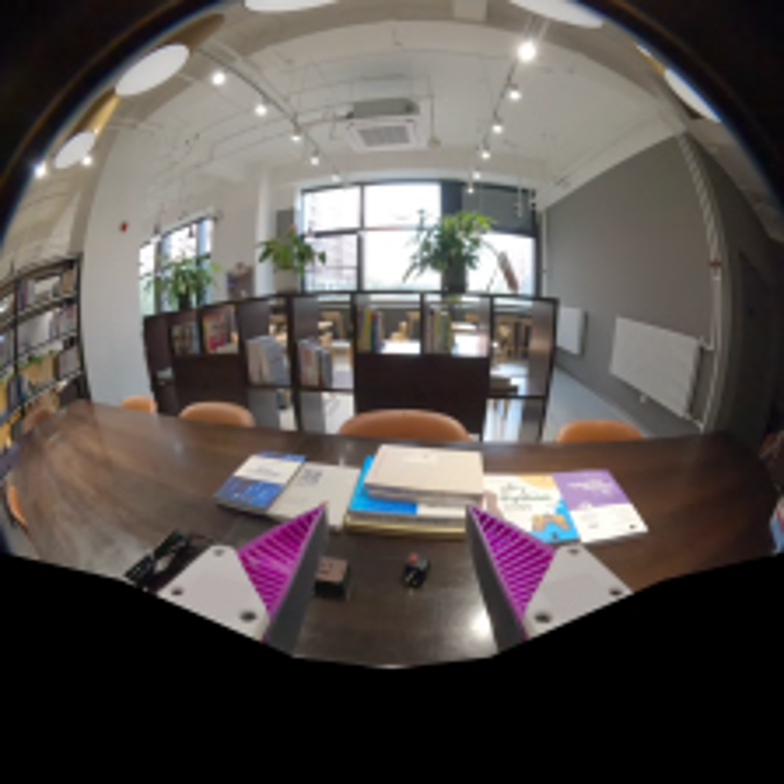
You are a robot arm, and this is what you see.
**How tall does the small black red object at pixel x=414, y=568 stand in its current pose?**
39 millimetres.

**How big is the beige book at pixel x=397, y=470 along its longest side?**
234 millimetres.

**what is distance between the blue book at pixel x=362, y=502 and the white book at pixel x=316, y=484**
163 millimetres.

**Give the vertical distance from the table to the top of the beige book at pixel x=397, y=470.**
92 millimetres.

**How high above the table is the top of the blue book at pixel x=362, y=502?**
55 millimetres.

